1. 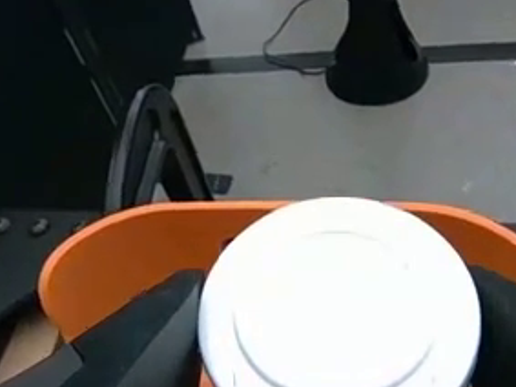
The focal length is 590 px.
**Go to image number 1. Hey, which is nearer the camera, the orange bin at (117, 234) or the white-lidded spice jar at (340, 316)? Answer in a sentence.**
The white-lidded spice jar is in front.

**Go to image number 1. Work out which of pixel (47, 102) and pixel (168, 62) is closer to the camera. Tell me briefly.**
Should be pixel (47, 102).

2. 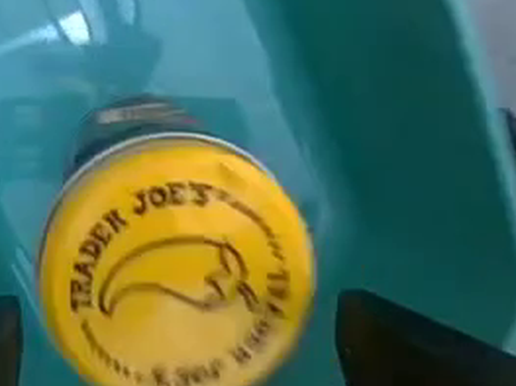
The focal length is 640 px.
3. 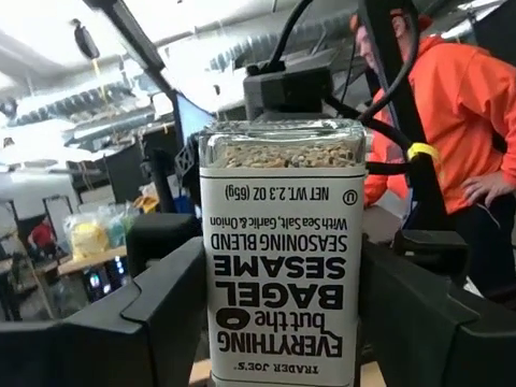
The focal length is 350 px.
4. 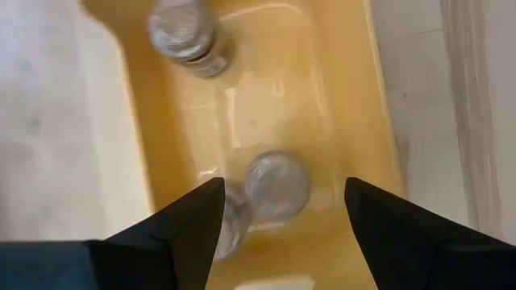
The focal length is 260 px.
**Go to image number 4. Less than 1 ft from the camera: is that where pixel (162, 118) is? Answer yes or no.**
yes

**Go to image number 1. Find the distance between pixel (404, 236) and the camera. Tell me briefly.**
Looks like 0.3 ft.

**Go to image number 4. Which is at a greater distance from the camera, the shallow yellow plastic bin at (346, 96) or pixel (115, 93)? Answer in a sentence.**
Pixel (115, 93) sits farther back.

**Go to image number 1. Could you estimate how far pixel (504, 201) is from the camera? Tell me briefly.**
Around 4.0 ft.

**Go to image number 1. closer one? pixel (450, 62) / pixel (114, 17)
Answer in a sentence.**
That's pixel (114, 17).

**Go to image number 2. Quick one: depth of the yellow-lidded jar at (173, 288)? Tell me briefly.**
0.3 ft or so.

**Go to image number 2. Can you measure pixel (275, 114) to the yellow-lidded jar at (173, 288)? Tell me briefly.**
~0.4 ft

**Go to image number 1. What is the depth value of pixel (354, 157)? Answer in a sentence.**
It's roughly 4.5 ft from the lens.

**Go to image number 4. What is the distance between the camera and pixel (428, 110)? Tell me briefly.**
0.6 ft from the camera.

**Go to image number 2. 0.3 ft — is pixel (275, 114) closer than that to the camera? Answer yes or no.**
no

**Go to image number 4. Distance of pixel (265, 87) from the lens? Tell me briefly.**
Around 0.6 ft.

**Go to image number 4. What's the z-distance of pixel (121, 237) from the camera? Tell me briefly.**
Somewhere near 0.2 ft.

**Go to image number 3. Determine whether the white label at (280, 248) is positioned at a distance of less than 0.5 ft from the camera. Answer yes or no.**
yes

